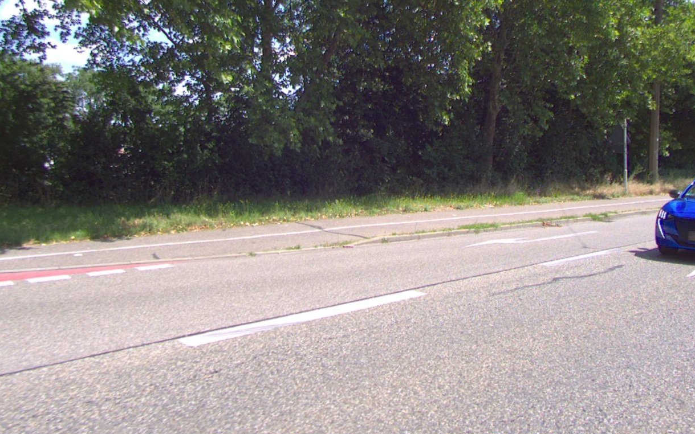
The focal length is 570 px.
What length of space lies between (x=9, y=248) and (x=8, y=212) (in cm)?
408

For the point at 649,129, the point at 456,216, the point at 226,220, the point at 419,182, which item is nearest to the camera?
the point at 226,220

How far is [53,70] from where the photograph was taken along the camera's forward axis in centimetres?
6351

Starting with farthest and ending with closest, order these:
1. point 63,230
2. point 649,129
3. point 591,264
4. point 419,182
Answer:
1. point 649,129
2. point 419,182
3. point 63,230
4. point 591,264

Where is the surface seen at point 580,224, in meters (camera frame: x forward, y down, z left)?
(15.53, 0.16, -6.20)

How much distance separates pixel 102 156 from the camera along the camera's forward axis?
16283 millimetres

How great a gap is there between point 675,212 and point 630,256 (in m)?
1.15

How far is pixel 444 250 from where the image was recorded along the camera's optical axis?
403 inches

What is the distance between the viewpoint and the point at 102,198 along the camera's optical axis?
16.4 meters

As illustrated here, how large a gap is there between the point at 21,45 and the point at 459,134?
59.6ft

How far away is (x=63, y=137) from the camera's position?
56.0 ft

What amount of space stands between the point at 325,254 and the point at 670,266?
17.3ft

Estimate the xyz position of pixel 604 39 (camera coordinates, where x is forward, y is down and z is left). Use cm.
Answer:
(2496, -758, -1134)

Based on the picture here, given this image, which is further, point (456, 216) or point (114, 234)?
point (456, 216)

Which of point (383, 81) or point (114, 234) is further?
point (383, 81)

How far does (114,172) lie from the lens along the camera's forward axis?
54.2 ft

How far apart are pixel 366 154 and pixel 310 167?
17.1ft

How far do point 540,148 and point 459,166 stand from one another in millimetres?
9764

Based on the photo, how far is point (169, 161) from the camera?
56.5 feet

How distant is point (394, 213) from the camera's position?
1585 cm

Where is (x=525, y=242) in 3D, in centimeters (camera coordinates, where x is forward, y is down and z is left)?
(1131, 46, -347)

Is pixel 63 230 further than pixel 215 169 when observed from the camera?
No

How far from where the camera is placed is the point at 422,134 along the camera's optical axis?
94.8 feet
